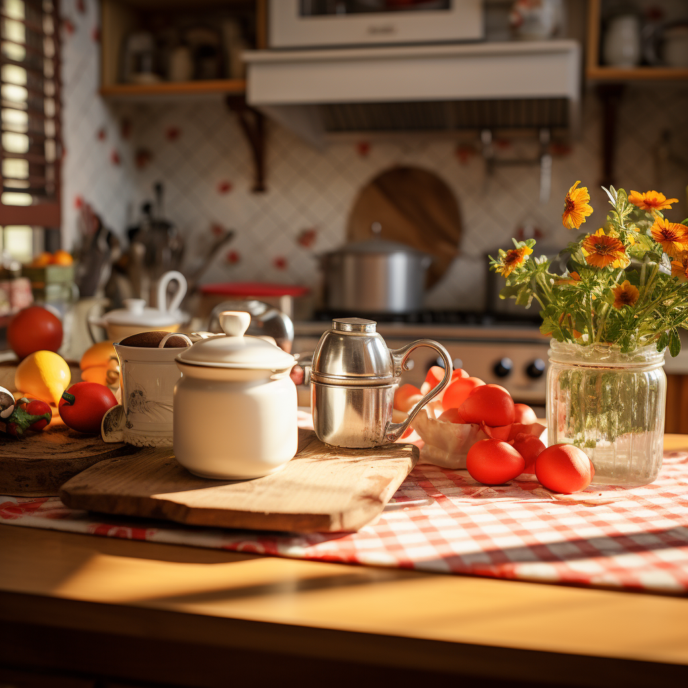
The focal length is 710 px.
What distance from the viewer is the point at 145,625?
567 mm

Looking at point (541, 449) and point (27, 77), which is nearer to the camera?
point (541, 449)

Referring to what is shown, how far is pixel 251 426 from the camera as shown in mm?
723

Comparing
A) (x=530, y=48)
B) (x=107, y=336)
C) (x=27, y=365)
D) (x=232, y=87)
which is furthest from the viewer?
(x=232, y=87)

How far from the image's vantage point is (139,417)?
88 cm

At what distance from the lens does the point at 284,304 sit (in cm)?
226

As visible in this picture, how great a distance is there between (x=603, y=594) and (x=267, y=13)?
7.82 ft

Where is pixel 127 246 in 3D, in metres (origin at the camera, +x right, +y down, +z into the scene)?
(-0.88, -0.40, 2.91)

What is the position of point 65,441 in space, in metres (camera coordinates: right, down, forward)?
(-0.35, 0.12, 0.90)

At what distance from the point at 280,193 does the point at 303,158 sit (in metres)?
0.17

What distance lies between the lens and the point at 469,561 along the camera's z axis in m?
0.63

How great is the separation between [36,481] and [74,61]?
7.46 ft

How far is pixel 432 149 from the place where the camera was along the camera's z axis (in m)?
2.83

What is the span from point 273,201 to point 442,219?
2.31ft

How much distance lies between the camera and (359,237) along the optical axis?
2.91 m

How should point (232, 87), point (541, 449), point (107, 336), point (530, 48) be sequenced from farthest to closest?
point (232, 87), point (530, 48), point (107, 336), point (541, 449)

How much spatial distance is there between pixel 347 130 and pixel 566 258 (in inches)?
42.8

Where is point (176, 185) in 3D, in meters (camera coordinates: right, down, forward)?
(-0.72, -0.68, 3.07)

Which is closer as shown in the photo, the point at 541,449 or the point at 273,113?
the point at 541,449

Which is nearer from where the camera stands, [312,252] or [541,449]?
[541,449]

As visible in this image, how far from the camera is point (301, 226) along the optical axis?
2957 millimetres

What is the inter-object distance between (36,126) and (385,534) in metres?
2.24

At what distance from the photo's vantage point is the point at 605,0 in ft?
8.61
